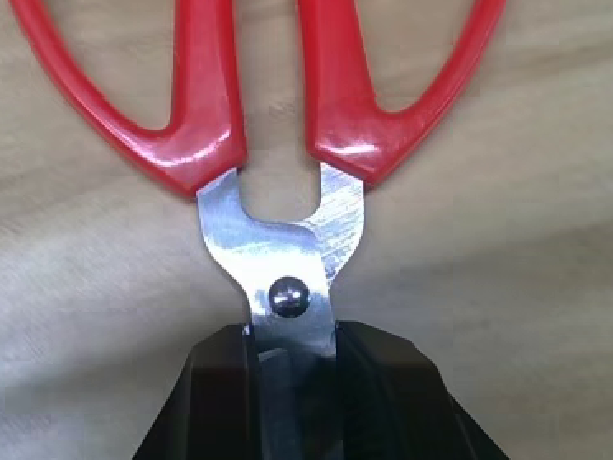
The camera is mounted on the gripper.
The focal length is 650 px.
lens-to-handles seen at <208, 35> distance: 4.0 inches
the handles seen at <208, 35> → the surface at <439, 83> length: 1.5 inches
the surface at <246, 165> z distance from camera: 4.1 inches
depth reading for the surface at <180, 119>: 3.9 inches
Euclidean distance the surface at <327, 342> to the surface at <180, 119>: 1.6 inches
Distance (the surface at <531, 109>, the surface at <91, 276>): 3.1 inches
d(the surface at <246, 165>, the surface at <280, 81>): 0.6 inches
